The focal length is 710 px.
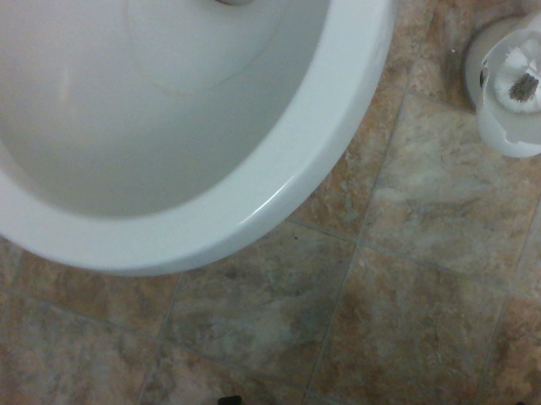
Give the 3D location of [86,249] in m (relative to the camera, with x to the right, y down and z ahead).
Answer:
(-0.136, 0.035, 0.542)

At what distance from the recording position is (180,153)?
2.103ft

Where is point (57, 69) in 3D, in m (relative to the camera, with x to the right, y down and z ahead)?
(-0.194, -0.122, 0.665)

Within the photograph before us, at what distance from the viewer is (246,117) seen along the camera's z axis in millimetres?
636

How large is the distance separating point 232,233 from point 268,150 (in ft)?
0.216

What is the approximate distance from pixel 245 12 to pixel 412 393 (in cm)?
50.7

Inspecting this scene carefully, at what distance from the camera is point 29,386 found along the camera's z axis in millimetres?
939

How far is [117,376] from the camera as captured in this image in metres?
0.929

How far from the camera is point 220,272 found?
913 millimetres

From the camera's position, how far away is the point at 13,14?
0.634 metres

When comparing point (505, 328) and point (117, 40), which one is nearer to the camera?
point (117, 40)

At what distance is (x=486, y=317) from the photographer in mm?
882

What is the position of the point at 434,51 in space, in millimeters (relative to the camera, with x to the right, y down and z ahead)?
(205, -190, 879)

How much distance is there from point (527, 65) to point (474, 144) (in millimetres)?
140

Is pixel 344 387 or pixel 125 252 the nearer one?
pixel 125 252

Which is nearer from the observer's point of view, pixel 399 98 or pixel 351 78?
pixel 351 78

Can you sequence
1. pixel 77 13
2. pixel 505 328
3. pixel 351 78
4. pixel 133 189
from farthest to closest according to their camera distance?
pixel 505 328 → pixel 77 13 → pixel 133 189 → pixel 351 78

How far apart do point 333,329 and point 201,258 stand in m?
0.404

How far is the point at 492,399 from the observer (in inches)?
34.82

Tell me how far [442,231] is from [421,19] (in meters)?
0.269

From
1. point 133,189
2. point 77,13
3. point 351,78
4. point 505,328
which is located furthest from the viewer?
point 505,328

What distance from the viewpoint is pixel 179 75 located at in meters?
0.708

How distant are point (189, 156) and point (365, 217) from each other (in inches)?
12.94
